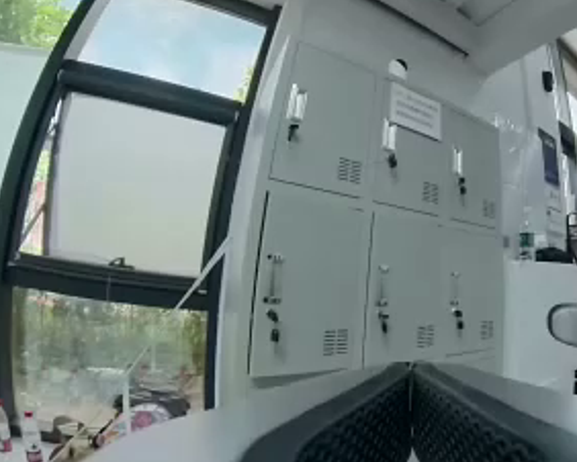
- Find which of the spot at pixel (461, 115) and the spot at pixel (502, 25) lies farther from the camera.
- the spot at pixel (502, 25)
- Let me know the depth of the spot at pixel (410, 338). Answer in cm.
- about 81.1 centimetres
- Tell me if the spot at pixel (406, 48) is farther away than the spot at pixel (352, 242).
- yes
- How far away does the spot at pixel (129, 236) sit from the point where this was shot (cm)?
- about 146.1 centimetres
- I want to know how far the spot at pixel (406, 48) is from the spot at pixel (461, 115). Answer in cm.
- about 82.2 centimetres
- How far away does the spot at pixel (281, 368) sit from the point where this was shot (cm)?
- about 71.0 centimetres
